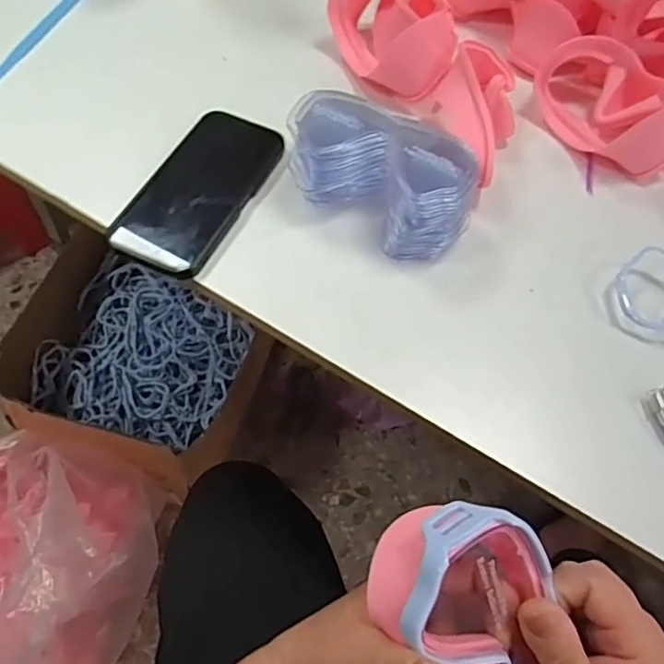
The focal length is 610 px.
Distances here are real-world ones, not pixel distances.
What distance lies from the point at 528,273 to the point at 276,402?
32.48 inches

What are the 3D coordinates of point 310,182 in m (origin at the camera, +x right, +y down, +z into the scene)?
(-0.017, -0.117, 0.478)

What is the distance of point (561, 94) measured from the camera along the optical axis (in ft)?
1.952

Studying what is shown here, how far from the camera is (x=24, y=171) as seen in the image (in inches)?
20.36

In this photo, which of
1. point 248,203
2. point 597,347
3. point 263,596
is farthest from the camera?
point 263,596

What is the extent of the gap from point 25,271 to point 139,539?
31.29 inches

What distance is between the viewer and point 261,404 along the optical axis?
4.045 feet

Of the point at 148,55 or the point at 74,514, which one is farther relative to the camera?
the point at 74,514

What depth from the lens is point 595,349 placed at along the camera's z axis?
454mm

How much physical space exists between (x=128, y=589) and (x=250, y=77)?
2.462ft

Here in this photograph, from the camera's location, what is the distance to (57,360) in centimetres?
109.0

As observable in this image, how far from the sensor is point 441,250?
0.481 m

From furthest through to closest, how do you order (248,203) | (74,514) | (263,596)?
(74,514)
(263,596)
(248,203)

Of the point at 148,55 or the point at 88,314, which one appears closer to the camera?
the point at 148,55

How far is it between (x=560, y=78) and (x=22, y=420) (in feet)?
2.950

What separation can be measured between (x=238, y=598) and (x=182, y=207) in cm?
39.6

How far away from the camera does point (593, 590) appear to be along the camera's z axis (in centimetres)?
30.1

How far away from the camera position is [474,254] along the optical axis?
1.593ft

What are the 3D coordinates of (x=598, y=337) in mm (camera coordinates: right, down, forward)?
(200, 4, 459)

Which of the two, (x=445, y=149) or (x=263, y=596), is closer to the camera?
(x=445, y=149)

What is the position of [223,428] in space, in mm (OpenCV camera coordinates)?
(-172, 153, 971)

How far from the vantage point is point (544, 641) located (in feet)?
0.929

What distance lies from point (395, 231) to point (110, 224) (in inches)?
8.70
